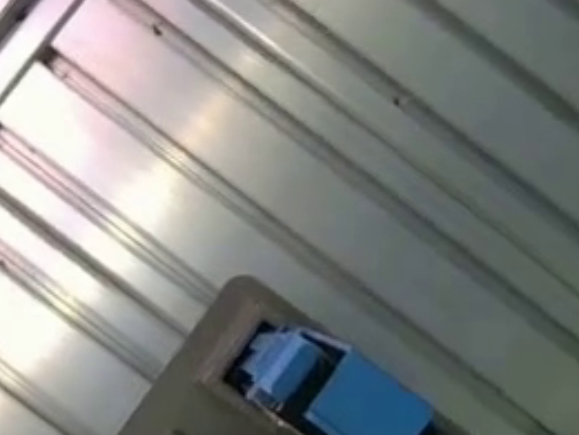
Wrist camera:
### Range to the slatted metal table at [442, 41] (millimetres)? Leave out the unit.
400

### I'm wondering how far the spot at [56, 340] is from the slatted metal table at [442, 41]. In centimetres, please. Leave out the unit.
21.1

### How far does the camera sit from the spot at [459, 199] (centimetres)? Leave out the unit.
39.2

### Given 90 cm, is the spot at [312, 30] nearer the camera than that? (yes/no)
yes

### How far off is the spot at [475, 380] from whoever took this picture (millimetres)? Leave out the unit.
382

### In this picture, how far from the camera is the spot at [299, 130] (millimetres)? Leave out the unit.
390

